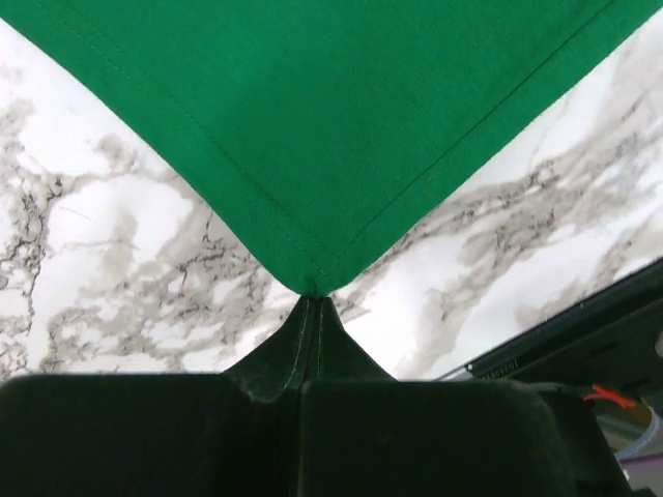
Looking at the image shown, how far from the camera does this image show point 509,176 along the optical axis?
0.168 metres

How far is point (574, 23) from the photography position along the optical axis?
13.1 centimetres

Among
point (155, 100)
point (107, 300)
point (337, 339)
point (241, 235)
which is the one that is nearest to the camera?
point (337, 339)

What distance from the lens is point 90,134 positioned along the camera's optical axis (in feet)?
0.546

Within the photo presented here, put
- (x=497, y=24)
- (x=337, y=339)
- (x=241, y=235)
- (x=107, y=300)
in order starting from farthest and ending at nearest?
(x=107, y=300) > (x=241, y=235) > (x=497, y=24) > (x=337, y=339)

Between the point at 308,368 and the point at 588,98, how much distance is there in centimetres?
14.4

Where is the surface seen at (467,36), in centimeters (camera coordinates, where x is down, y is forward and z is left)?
(-7.2, 13.4, -4.5)

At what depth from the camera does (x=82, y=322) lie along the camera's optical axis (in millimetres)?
234

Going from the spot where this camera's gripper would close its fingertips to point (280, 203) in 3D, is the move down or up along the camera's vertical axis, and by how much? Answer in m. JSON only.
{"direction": "up", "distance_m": 0.040}

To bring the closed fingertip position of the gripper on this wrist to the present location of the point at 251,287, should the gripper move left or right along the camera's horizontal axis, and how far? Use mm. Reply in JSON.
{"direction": "left", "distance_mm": 37}

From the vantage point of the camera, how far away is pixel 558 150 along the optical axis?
6.32 inches

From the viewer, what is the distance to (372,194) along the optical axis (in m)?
0.164

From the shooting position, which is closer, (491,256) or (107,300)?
(491,256)

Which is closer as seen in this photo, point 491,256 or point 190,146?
point 190,146

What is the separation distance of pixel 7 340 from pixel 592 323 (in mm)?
341

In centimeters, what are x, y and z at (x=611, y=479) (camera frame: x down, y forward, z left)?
(10.7, 19.0, -13.2)

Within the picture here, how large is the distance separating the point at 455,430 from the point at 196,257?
7.39 inches

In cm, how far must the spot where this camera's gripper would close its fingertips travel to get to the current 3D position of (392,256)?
6.0

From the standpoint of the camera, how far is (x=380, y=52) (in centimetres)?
13.9

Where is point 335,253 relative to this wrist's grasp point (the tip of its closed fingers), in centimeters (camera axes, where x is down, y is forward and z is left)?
(-1.9, 2.6, -0.7)

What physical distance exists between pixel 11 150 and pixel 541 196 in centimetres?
22.8

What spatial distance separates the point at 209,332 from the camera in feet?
0.767

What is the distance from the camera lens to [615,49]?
13.8cm

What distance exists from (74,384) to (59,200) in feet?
0.618

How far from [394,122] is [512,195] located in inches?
2.47

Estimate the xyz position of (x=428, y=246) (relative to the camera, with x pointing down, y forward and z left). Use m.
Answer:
(-0.003, 0.191, -0.044)
